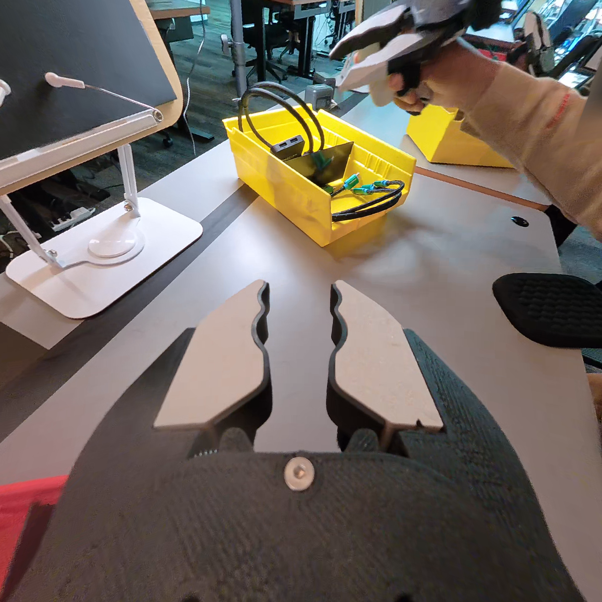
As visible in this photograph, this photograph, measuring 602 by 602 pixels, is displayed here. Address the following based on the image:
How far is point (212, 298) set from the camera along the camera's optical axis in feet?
1.149

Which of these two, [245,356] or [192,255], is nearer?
[245,356]

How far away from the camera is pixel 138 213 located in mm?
417

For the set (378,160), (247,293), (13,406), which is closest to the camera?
(247,293)

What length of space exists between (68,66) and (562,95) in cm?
54.0

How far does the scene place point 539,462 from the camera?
26.6 cm

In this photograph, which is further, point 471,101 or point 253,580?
point 471,101

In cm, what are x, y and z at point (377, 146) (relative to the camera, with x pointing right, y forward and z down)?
(14.2, 46.7, -28.6)

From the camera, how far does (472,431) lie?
6.1 centimetres

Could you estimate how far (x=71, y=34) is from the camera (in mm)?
239

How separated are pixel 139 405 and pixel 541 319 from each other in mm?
479

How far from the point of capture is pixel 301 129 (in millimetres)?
561

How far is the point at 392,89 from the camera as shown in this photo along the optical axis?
1.011 ft

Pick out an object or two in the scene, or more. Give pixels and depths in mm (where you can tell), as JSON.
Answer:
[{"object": "grey desk", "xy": [423, 260], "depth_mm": 435}, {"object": "braided hdmi cable", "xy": [280, 104]}, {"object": "yellow bin", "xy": [293, 192], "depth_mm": 403}, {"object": "switch", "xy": [288, 143], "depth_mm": 395}]

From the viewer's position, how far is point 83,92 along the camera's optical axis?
0.823ft

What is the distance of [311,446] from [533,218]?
65.5 cm

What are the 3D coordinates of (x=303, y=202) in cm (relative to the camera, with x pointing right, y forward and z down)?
(0.4, 39.5, -15.5)

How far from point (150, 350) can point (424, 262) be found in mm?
428
